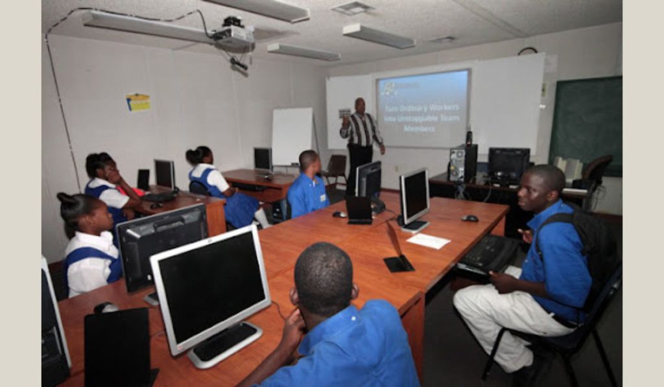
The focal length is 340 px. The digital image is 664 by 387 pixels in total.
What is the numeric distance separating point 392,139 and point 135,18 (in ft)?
15.7

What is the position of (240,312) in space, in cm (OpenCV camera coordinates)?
(-38, 50, 141)

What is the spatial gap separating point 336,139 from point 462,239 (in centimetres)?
523

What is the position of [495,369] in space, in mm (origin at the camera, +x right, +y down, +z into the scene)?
(1066, 1148, 2193)

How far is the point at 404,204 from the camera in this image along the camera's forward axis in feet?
8.01

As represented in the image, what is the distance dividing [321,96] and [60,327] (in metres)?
6.99

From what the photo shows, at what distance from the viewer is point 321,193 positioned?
3412 millimetres

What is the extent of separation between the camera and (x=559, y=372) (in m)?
2.16

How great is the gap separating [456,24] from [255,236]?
3.97 metres

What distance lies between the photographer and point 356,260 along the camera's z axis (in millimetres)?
2070

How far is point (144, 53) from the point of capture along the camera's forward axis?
15.4 feet

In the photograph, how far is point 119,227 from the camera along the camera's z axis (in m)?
1.53

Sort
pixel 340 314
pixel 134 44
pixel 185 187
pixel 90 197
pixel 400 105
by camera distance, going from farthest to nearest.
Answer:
pixel 400 105
pixel 185 187
pixel 134 44
pixel 90 197
pixel 340 314

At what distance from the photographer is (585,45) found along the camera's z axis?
15.5ft

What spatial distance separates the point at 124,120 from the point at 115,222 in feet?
5.76

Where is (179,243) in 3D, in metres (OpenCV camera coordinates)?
(-0.80, 0.26, 1.78)

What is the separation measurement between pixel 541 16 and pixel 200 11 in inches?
150

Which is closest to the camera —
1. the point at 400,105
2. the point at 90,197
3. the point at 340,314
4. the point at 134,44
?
the point at 340,314

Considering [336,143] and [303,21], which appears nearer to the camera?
[303,21]

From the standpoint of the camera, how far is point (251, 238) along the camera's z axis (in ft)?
4.81

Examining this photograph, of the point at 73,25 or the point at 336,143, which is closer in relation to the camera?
the point at 73,25

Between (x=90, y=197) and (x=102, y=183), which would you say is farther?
(x=102, y=183)

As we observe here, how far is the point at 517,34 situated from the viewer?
4.89m
